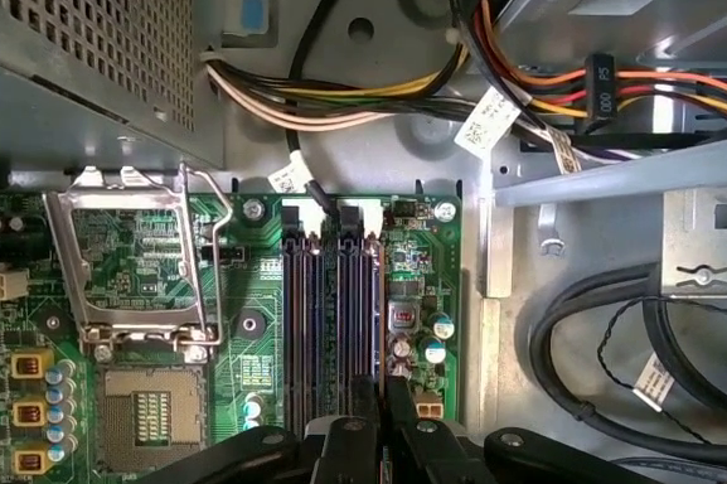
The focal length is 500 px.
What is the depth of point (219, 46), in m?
0.189
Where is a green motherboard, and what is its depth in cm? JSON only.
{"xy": [51, 422], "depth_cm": 18.8}
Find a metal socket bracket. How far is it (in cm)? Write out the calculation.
Pixel: (185, 325)
Endpoints: (62, 264), (220, 259)
Apparent span = sqrt((220 - 62)^2 + (264 - 259)^2) = 158 px
Actual span: about 5.3 cm
Distance from the camera = focal length * actual span / apparent span = 500 * 5.3 / 158 = 16.8 cm
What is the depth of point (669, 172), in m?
0.089
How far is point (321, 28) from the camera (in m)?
0.192
